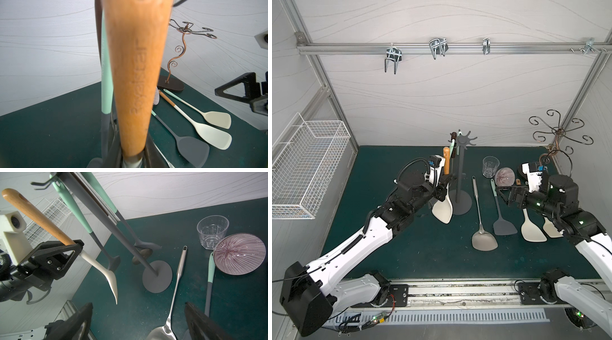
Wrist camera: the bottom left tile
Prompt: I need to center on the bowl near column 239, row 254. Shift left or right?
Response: Right

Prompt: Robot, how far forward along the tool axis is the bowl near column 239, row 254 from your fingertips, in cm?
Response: 17.7 cm

